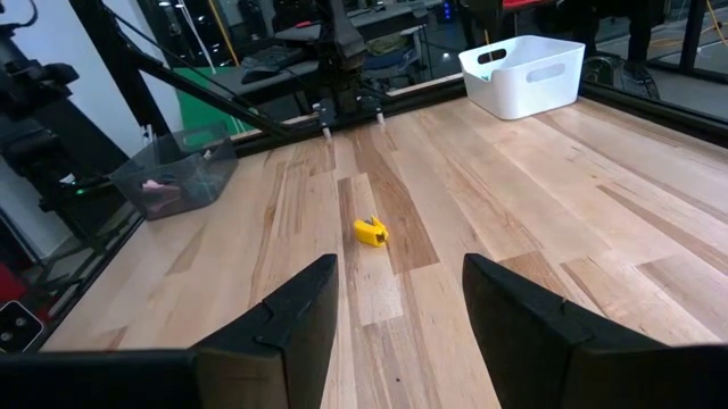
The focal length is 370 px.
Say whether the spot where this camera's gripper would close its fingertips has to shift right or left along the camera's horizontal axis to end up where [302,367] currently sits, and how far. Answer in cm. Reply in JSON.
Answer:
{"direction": "left", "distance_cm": 2.3}

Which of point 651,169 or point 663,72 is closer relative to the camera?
point 651,169

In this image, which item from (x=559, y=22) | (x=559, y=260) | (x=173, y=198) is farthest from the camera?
(x=559, y=22)

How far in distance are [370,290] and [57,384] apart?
296mm

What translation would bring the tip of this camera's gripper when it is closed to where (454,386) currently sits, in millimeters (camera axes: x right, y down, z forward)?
(42, 97, 121)

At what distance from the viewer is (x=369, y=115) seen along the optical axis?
0.709m

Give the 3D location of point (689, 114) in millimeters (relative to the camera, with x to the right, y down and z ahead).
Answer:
(368, -104, 419)

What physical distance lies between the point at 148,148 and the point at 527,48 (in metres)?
0.693

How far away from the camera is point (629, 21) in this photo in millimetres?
2674

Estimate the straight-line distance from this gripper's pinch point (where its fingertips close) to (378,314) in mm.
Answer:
202

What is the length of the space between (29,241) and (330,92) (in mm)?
3036

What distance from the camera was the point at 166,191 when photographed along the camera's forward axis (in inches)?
21.70

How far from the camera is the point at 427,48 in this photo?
131.02 inches

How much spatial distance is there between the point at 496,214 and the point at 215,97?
55.7cm

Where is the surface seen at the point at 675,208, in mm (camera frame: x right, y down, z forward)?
(266, 3, 317)

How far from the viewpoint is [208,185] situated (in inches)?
22.15

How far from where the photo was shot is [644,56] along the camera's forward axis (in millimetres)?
2738

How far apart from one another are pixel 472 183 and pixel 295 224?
221mm

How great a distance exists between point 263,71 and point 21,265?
2660 mm

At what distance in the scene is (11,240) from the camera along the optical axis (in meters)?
2.493

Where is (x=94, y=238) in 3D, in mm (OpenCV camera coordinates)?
(-2114, 257, 2789)

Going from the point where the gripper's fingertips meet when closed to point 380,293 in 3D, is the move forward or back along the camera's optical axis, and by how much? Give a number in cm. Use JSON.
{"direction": "forward", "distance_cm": 20.8}

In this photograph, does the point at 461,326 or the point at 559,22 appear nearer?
the point at 461,326

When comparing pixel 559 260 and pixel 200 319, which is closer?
pixel 559 260

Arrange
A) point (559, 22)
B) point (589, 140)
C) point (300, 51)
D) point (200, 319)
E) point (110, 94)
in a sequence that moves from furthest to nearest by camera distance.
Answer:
point (110, 94)
point (559, 22)
point (300, 51)
point (589, 140)
point (200, 319)

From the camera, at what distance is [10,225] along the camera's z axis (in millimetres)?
2492

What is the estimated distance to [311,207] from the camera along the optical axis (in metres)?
0.483
